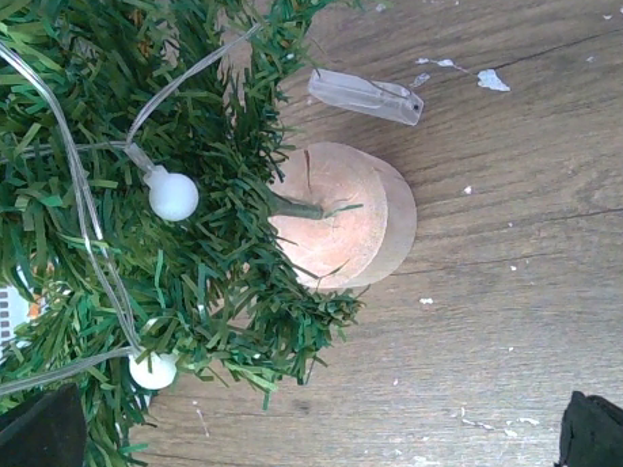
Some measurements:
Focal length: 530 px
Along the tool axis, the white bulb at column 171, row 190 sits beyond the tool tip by 9 cm.
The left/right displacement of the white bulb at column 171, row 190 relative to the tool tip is 5 cm left.
